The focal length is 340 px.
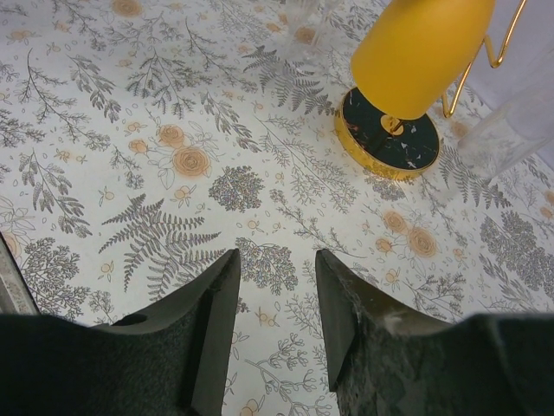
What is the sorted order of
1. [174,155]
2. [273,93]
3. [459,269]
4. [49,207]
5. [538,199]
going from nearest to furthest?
[49,207], [174,155], [459,269], [273,93], [538,199]

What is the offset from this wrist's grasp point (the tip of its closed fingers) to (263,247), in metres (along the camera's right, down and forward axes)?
(-0.016, 0.018, 0.201)

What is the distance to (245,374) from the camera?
291mm

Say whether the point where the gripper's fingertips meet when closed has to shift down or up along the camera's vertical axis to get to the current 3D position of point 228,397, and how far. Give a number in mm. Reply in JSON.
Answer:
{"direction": "down", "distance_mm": 136}

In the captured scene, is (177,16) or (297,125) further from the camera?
(177,16)

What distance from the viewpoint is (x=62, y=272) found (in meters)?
0.287

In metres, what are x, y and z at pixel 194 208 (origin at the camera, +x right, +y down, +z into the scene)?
(-0.088, -0.004, 0.349)

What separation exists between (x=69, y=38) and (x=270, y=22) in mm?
283

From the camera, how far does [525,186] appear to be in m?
0.522

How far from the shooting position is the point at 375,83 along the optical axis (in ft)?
0.909

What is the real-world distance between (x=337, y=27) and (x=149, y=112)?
0.369m

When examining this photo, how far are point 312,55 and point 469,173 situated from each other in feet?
0.973

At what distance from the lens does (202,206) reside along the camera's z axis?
0.352 metres

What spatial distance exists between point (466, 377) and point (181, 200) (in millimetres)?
337

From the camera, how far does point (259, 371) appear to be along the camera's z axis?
0.969 feet

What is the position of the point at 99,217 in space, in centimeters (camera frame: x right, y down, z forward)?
(-16.9, 0.6, 31.7)

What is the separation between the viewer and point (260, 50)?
491 millimetres

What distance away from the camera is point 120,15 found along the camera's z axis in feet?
1.460

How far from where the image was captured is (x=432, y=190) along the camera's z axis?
45.9cm

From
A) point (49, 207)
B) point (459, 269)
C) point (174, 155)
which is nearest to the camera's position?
point (49, 207)

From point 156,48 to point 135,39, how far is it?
1.13 inches

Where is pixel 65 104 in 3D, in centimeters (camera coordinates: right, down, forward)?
(-23.2, -11.6, 36.2)

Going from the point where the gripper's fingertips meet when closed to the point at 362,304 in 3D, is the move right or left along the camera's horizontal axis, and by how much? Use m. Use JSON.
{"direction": "right", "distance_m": 0.021}

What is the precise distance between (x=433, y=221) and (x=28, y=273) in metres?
0.436

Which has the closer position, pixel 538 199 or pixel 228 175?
pixel 228 175

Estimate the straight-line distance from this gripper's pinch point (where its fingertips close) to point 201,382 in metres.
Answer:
0.078

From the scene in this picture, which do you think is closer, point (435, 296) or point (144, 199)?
point (144, 199)
